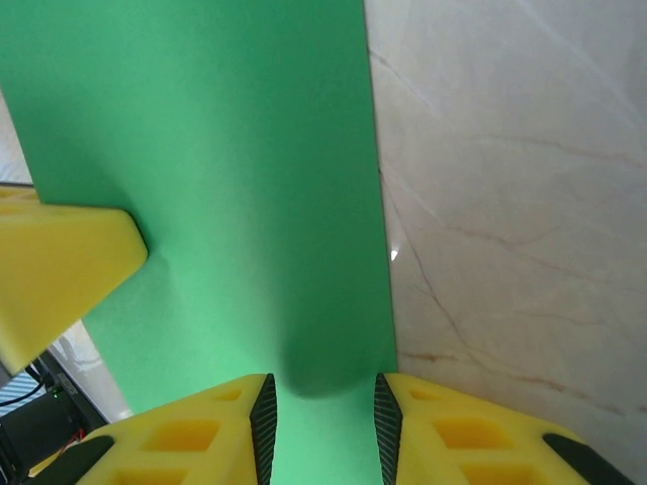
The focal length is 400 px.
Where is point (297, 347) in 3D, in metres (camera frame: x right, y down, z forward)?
(-0.005, 0.026, 0.101)

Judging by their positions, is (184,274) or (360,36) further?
(184,274)

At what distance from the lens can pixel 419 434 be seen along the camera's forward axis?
6.2cm

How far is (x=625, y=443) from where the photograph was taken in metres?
0.065

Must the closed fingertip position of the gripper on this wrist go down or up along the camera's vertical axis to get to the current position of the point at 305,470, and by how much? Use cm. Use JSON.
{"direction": "down", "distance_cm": 3.5}

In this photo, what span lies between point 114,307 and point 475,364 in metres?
0.112

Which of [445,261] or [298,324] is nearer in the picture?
[445,261]

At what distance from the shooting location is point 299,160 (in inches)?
3.22

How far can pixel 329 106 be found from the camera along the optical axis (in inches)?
2.97

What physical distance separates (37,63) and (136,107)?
3.0 centimetres

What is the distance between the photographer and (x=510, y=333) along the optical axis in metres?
0.072

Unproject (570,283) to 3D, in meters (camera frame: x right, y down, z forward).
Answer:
(0.039, 0.006, 0.062)

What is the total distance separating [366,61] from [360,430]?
8.8cm

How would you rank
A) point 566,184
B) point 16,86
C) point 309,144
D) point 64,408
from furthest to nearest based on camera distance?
point 64,408 > point 16,86 > point 309,144 > point 566,184

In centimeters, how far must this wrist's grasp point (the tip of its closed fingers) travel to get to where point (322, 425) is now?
2.2

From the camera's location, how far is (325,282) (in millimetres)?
90

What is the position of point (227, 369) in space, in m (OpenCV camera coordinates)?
(-0.027, 0.038, 0.119)

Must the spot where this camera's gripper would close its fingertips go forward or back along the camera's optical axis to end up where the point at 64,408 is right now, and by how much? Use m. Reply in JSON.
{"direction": "forward", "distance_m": 0.326}

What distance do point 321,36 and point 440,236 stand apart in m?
0.042

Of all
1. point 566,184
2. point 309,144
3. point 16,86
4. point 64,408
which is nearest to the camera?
point 566,184

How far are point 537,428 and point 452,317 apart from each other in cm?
2.3

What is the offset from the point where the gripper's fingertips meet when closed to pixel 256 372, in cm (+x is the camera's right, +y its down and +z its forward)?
(-1.9, 0.2, 2.0)

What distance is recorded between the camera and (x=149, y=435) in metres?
0.064

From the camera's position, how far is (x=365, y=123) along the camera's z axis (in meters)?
0.075

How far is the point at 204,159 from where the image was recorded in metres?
0.091

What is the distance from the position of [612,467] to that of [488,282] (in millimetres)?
31
